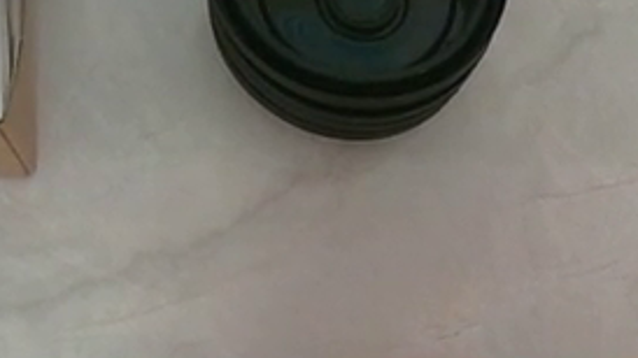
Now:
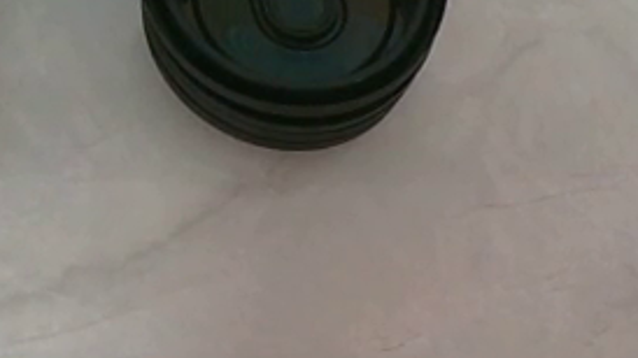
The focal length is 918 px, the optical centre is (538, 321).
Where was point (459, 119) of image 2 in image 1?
[517, 108]
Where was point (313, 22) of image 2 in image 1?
[375, 12]
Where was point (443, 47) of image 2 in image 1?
[501, 36]
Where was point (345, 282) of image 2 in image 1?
[402, 270]
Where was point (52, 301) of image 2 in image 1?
[120, 285]
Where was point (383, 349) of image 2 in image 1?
[438, 337]
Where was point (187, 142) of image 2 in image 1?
[250, 131]
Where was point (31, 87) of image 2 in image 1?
[101, 76]
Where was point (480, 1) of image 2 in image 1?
out of view
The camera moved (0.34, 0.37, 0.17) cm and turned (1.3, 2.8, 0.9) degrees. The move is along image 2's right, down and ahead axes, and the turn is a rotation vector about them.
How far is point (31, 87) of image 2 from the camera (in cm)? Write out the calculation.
Same point in image 1: (101, 76)
Lens distortion: too large to triangulate
Estimated depth ≈ 28.8 cm
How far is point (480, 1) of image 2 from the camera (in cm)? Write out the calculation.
Same point in image 1: out of view, so can't triangulate
Estimated depth ≈ 35.7 cm
